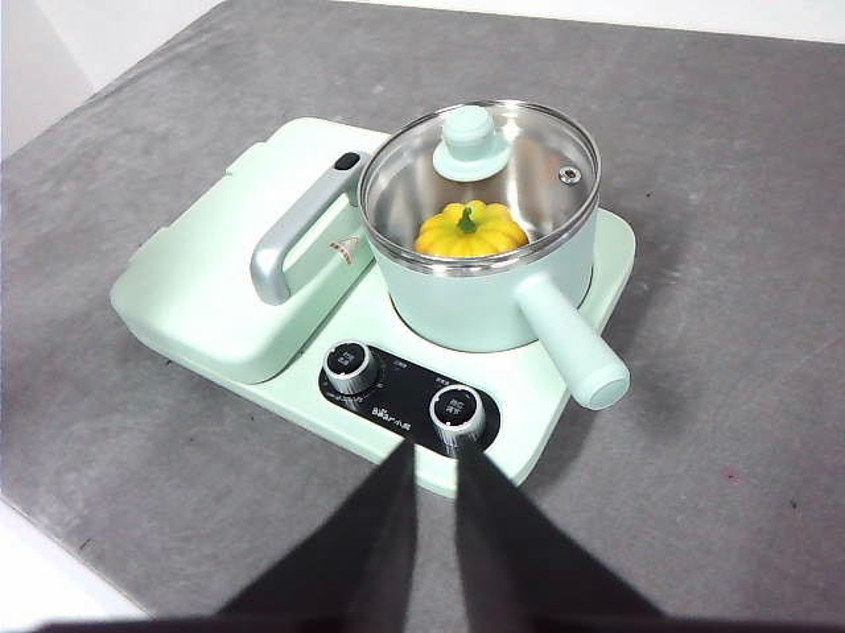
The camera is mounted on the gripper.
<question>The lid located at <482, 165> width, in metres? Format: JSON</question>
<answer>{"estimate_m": 0.098}</answer>
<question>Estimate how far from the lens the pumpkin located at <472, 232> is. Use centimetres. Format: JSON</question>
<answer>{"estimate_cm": 39.5}</answer>
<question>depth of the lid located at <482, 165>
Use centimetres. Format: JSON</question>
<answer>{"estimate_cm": 35.0}</answer>
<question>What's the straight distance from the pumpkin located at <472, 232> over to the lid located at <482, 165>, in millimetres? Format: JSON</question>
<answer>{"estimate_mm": 56}</answer>
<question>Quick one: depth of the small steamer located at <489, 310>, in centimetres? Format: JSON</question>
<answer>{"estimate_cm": 36.6}</answer>
